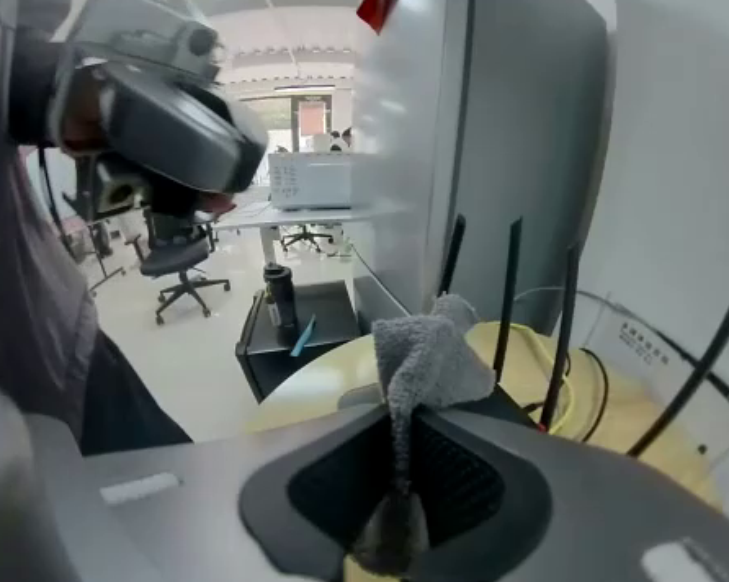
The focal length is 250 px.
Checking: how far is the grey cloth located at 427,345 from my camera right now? The depth of the grey cloth located at 427,345 is 4.2 inches.
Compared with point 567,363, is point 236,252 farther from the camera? yes
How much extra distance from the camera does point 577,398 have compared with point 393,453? How much farther point 577,398 is than point 393,453 from the camera: 6.3 inches.
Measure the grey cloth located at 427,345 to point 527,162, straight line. Going straight from the grey cloth located at 427,345 to point 527,162 covers 20.0 inches.
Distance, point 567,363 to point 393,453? The segment joining point 567,363 and point 393,453 has a length of 14.7 inches.
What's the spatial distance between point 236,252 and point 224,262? Between point 236,252 and point 224,262, the distance is 11.0 inches.
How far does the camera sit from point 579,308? Point 579,308 is at a depth of 15.7 inches.
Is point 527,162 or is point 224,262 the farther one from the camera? Between point 527,162 and point 224,262, the one lying at greater depth is point 224,262.
